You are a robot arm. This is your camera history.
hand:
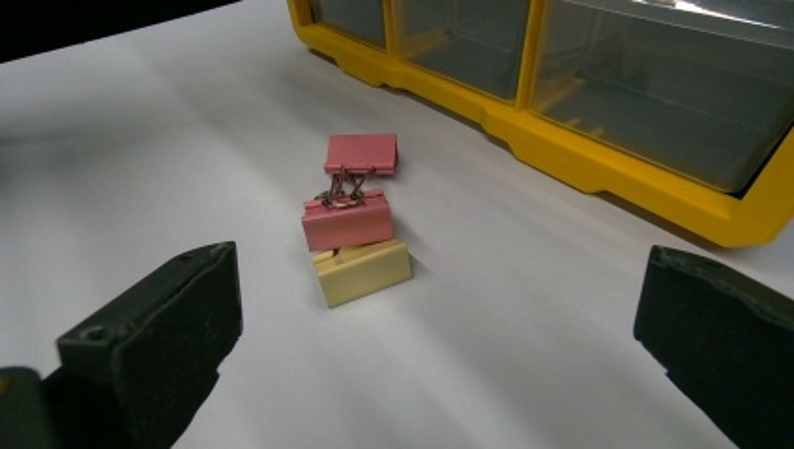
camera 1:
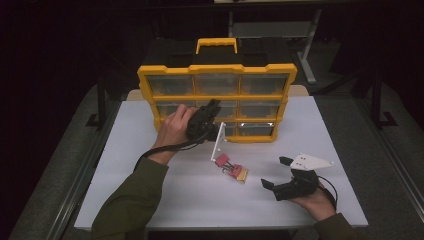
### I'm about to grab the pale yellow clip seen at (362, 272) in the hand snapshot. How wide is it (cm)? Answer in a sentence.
That'd be about 2.2 cm.

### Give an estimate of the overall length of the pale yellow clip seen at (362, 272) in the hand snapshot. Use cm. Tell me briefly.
4.2 cm.

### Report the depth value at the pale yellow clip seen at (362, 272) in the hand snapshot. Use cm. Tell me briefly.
Approximately 18.2 cm.

